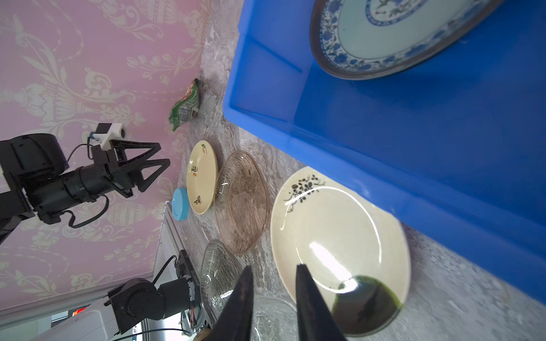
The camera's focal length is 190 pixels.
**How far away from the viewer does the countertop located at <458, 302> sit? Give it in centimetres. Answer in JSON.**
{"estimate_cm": 13.7}

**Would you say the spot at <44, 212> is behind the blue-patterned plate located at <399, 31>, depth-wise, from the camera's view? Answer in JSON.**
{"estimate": true}

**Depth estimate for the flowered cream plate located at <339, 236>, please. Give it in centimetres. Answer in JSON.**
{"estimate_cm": 20.0}

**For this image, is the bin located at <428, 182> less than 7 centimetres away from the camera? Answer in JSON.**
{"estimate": false}

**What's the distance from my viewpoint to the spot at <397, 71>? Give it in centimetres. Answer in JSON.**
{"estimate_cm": 12.7}

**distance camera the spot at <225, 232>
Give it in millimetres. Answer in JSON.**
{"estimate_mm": 369}

